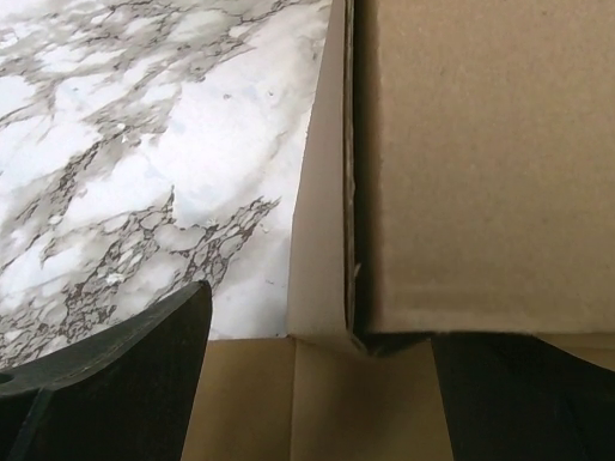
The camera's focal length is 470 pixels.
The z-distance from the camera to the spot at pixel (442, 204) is 70 mm.
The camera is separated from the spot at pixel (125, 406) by 92 mm.
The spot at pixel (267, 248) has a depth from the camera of 250 mm.
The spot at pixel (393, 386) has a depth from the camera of 220 mm.
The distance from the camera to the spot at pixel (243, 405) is 212 mm.
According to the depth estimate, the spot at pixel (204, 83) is 300 mm from the camera.
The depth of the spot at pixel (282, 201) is 264 mm.
